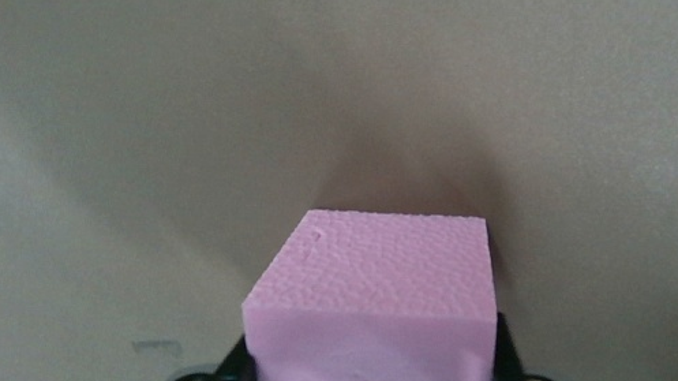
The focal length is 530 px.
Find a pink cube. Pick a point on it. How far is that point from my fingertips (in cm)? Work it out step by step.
Where the fingertips would meet: at (380, 356), depth ≈ 16.4 cm
Pink cube: at (371, 313), depth ≈ 11.9 cm
Ahead = object depth - fingertip depth = 11.9 - 16.4 = -4.5 cm
Right of the fingertips ≈ 0.1 cm
Down from the fingertips ≈ -2.7 cm
Distance = sqrt(ahead^2 + right^2 + down^2) = sqrt((-4.5)^2 + 0.1^2 + (-2.7)^2) = 5.2 cm
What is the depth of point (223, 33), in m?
0.166
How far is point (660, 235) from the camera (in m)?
0.167
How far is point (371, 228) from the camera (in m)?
0.160
